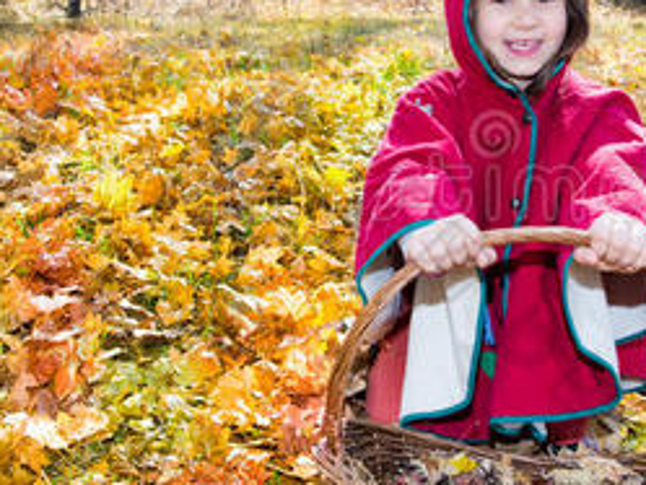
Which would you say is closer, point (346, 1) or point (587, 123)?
point (587, 123)

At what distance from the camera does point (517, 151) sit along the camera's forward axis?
226cm

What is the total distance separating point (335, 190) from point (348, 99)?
1246 mm

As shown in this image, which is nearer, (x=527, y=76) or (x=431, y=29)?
(x=527, y=76)

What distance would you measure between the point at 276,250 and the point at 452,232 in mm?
1561

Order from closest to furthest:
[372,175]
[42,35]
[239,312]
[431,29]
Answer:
[372,175], [239,312], [42,35], [431,29]

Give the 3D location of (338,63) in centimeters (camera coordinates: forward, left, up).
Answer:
(600, -12, 134)

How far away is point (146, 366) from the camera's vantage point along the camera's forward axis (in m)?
2.72

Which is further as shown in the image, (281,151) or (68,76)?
(68,76)

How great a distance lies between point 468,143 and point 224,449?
1087 millimetres

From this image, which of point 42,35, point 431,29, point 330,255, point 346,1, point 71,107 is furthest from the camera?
point 346,1

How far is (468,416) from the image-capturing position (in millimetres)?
2327

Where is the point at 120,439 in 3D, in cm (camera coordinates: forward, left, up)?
(240, 56, -54)

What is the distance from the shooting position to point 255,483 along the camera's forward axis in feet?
7.36

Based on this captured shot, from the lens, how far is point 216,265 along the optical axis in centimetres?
320

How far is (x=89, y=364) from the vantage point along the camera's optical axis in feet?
8.37

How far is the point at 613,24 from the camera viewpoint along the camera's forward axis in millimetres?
10333

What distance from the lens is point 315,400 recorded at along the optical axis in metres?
2.61

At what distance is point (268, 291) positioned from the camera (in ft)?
10.2

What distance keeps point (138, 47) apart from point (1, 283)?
3.78 meters

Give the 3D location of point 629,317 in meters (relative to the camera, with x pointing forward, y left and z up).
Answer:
(2.20, -0.83, -0.20)

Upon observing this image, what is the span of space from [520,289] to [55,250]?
1.73 meters

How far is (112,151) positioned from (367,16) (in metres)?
6.90
